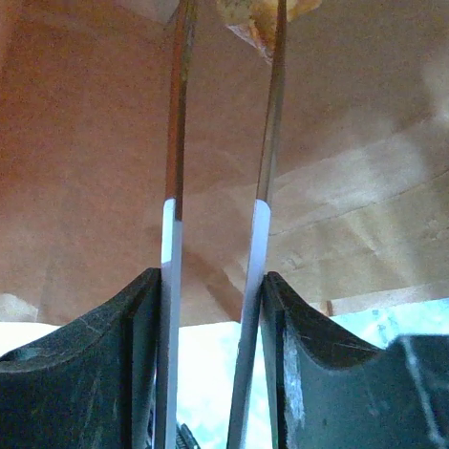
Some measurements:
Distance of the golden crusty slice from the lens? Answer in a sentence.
Its depth is about 23.3 cm.
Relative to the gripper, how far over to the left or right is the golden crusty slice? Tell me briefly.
Roughly 1.7 cm right.
